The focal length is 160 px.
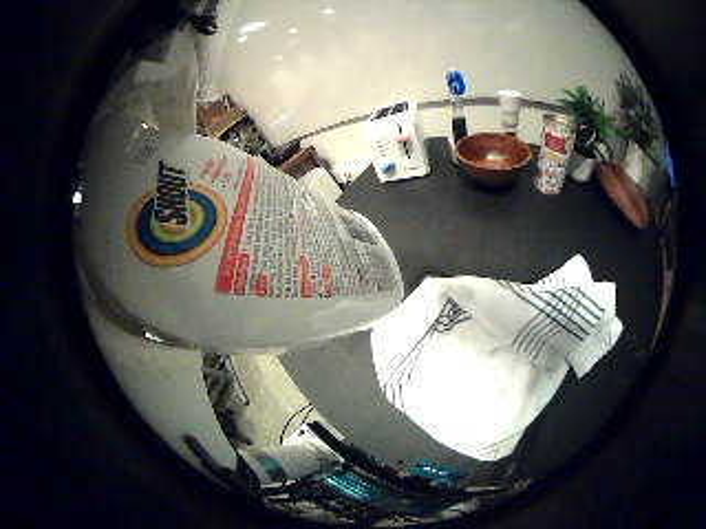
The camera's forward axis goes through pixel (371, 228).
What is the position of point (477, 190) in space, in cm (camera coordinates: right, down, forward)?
(25.3, -8.1, 36.6)

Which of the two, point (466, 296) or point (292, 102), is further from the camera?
point (292, 102)

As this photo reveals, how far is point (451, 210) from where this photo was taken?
36.0 cm

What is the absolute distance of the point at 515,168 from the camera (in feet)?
0.821

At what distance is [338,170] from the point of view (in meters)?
1.265

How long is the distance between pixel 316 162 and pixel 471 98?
1078 mm

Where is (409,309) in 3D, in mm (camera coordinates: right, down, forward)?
(55, 141, 249)

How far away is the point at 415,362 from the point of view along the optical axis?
0.182 metres

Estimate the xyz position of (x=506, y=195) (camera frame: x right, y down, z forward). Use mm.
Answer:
(310, -67, 324)

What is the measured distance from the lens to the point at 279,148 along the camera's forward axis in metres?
1.497

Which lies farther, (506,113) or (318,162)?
(318,162)

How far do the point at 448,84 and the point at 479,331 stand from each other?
0.503 metres

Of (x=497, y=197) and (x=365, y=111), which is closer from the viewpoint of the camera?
(x=497, y=197)

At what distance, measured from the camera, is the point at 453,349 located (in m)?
0.177

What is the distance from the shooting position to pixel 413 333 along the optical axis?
21.3cm

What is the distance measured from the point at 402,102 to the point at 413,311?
610 mm

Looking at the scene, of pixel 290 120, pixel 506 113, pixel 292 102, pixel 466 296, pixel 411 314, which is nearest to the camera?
pixel 466 296

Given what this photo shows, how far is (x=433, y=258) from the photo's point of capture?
11.89 inches

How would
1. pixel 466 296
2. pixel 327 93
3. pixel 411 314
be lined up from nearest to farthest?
1. pixel 466 296
2. pixel 411 314
3. pixel 327 93

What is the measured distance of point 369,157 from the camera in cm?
99.2

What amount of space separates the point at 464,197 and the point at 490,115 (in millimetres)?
398

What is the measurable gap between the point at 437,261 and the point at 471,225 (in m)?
0.106

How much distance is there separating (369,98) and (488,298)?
0.876m
